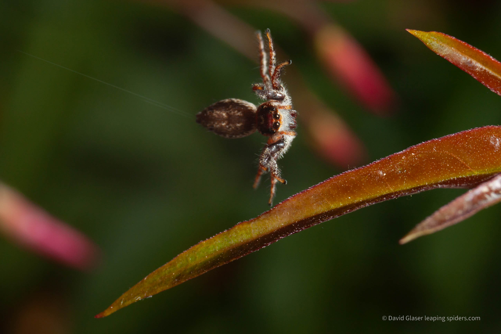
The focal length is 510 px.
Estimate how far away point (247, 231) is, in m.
0.018
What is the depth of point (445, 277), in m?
0.036
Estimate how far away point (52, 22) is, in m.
0.039
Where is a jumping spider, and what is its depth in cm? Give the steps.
Position in the image: (258, 116)
Edges: (259, 32), (268, 203)
Span in the image = √((268 − 259)² + (203 − 32)²) = 171 px
Real span ≈ 1.0 cm
Distance from the camera = focal length × real span / span in the image = 510 × 1.0 / 171 = 3.0 cm
